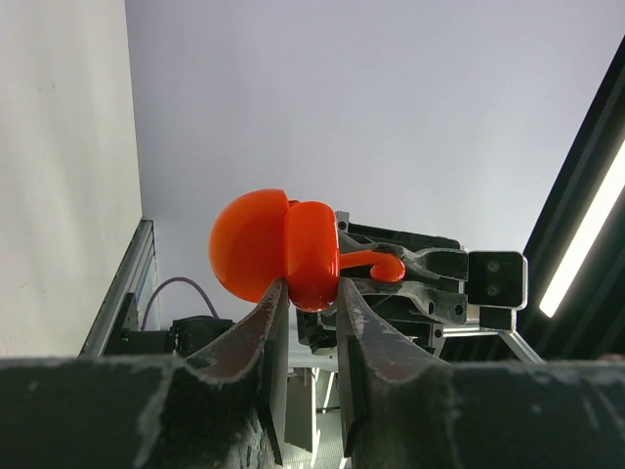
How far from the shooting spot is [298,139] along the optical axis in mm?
731

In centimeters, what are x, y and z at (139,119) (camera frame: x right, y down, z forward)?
(-31.0, -19.7, 65.4)

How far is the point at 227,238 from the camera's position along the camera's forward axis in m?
0.144

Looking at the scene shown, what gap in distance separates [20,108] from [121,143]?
10.94 inches

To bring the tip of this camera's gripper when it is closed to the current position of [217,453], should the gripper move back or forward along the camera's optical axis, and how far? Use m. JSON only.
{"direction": "back", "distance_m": 0.110}

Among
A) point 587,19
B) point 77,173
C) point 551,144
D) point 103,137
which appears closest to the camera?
point 77,173

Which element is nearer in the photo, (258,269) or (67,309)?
(258,269)

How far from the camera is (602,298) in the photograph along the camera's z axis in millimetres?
1893

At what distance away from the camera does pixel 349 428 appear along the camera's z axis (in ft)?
0.233

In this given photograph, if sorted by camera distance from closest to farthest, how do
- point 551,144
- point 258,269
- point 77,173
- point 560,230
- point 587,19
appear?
point 258,269
point 77,173
point 587,19
point 551,144
point 560,230

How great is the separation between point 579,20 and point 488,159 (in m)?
0.300

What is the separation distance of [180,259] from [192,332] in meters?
0.343

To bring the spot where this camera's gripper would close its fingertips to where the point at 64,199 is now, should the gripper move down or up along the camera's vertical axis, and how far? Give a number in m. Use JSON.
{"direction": "up", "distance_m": 0.050}

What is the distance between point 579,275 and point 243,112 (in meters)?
2.037

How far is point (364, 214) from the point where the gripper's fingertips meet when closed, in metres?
0.710

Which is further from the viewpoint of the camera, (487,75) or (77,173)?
(487,75)

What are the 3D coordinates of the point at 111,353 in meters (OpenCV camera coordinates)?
(-0.254, 0.147, 0.463)

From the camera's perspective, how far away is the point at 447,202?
2.883 ft

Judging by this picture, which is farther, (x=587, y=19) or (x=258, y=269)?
(x=587, y=19)

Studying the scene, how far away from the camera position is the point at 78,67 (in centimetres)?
36.7

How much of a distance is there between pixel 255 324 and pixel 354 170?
0.716 metres

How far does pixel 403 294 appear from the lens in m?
0.208

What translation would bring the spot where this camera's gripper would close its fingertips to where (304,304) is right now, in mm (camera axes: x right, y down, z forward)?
(-3, 7, -7)

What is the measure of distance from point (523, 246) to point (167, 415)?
43.95 inches

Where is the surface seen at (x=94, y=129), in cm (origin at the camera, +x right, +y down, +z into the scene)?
(-24.8, -11.5, 41.6)

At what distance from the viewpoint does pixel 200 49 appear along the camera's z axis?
0.621 metres

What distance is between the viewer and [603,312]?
1.876 metres
